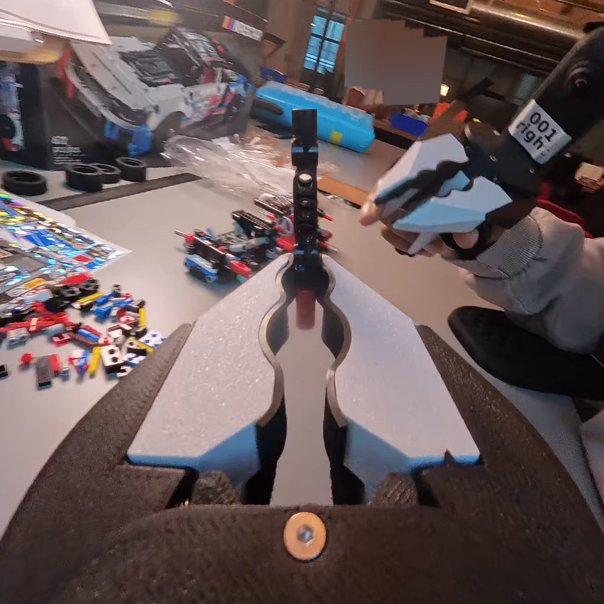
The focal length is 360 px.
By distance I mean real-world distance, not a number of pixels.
For the log: distance between point (347, 236) and point (98, 161)? Don't use digits.
=> thirty-nine centimetres
At what distance from the camera does point (325, 439) appear? Don't use digits.
=> twenty-four centimetres
Report the depth value at point (139, 366). Don't use digits.
=> eight centimetres
So how far away from us is point (28, 407) in this picture? Don't use digits.
=> twenty-one centimetres
How far do you reckon point (230, 82) is from point (129, 304)? Don't use digits.
=> fifty-three centimetres
ok so point (129, 304) and point (347, 236), which one is further away from the camera in this shot
=> point (347, 236)
What is the depth separation between point (98, 161) and point (230, 82), the farther of the two? Don't use digits.
=> eleven centimetres
